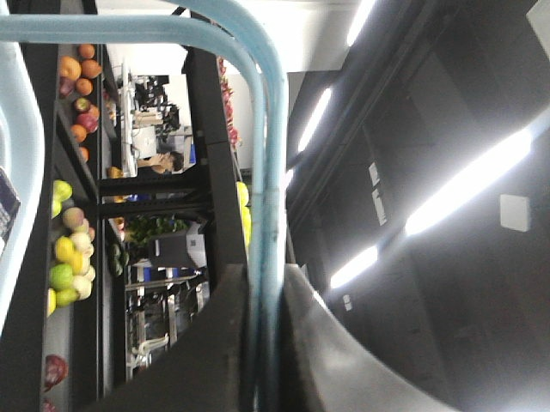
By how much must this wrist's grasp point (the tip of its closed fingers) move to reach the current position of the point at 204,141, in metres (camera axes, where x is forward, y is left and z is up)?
(1.646, 0.249, 0.221)

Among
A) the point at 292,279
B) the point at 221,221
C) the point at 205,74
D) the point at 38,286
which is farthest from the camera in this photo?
the point at 205,74

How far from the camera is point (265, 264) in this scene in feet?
0.343

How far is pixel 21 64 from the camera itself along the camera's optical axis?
8.79 inches

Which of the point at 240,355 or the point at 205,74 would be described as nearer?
the point at 240,355

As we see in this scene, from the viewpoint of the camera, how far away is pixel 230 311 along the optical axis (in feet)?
0.294

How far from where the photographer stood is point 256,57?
122mm

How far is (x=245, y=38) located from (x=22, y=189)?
173 mm

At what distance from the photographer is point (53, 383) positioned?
1126mm

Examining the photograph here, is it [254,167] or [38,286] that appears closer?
[254,167]

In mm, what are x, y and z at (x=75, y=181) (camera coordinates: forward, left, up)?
(1686, 747, 22)

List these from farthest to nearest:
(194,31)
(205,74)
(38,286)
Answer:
(205,74) > (38,286) > (194,31)

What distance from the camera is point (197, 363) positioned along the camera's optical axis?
71 millimetres

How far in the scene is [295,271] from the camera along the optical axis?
0.111m

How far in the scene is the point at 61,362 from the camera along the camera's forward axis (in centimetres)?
117.7

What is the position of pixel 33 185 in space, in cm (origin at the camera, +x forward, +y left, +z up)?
(24.5, 13.2, 0.1)

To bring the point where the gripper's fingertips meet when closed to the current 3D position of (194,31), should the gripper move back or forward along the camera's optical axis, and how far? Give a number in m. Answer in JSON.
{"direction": "forward", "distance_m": 0.031}

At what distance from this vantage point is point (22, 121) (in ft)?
0.739

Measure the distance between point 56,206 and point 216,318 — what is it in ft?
4.338

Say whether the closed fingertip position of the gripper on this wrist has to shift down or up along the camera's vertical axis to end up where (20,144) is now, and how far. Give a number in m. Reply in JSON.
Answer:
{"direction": "up", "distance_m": 0.053}

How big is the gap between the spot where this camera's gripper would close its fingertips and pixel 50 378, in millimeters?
1228

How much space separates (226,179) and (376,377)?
5.336 ft

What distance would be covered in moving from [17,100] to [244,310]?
7.26 inches

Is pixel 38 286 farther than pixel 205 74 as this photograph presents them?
No

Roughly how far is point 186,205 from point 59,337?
77.5 centimetres

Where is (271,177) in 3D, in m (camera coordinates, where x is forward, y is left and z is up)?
(0.124, -0.002, 0.003)
